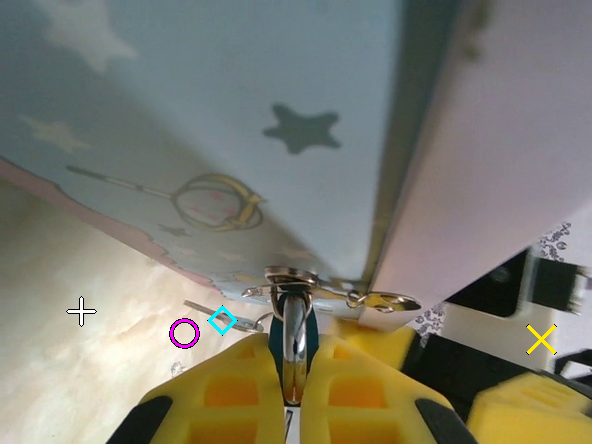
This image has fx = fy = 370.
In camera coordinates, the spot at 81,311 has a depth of 4 inches.
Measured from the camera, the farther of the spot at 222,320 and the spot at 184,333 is the spot at 222,320.
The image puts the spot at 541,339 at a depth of 6 inches.
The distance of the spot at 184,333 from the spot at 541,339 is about 6 inches.
